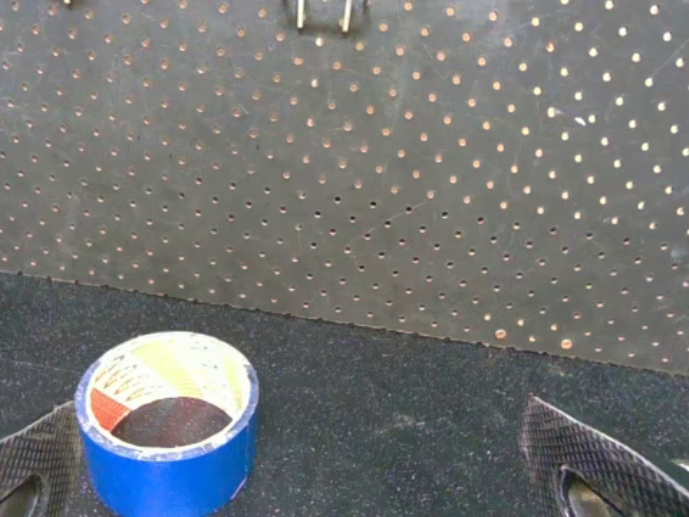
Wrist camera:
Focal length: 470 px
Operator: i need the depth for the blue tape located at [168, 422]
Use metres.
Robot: roughly 0.27 metres
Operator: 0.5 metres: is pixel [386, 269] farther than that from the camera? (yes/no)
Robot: no
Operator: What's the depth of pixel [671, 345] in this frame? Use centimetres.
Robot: roughly 38 centimetres
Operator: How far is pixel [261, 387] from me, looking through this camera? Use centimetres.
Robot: roughly 31 centimetres
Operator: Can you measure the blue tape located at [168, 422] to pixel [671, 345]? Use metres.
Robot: roughly 0.37 metres
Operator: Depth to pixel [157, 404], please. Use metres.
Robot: roughly 0.28 metres
